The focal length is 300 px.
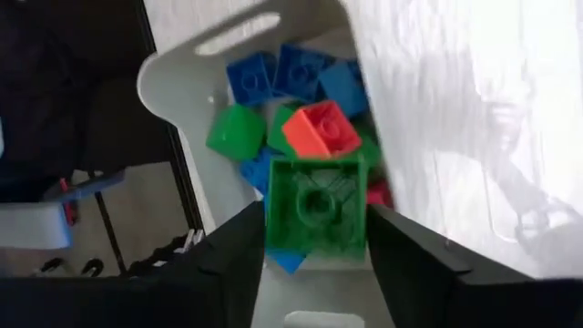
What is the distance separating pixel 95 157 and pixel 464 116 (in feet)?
2.685

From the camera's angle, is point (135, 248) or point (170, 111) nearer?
point (170, 111)

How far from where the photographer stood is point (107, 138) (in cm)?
70.7

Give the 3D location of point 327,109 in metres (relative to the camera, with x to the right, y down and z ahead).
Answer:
(0.021, -0.031, 0.167)

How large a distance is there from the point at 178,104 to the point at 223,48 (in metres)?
0.052

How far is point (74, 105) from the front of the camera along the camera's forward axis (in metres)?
0.702

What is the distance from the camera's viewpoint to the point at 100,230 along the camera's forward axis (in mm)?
1726

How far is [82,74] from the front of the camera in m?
0.679

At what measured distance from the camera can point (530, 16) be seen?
0.521 feet

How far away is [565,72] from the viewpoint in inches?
6.24

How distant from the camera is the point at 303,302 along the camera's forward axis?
0.749 ft

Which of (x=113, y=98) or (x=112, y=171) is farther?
(x=112, y=171)

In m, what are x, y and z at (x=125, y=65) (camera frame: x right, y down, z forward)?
(-0.368, -0.223, 0.663)

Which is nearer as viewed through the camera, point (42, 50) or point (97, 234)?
point (42, 50)

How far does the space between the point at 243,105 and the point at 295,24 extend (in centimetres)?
7.1

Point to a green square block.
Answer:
[317, 209]

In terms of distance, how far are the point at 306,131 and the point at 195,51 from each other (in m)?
0.085

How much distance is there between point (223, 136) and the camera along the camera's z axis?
211 mm
